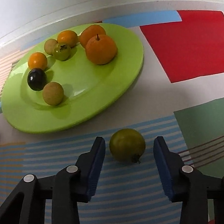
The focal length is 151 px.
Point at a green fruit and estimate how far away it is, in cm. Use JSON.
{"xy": [127, 144], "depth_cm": 10.6}
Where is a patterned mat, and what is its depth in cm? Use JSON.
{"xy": [200, 49], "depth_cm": 20.1}
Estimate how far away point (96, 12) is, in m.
0.247
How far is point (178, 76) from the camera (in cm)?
17.2
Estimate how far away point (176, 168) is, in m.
0.078
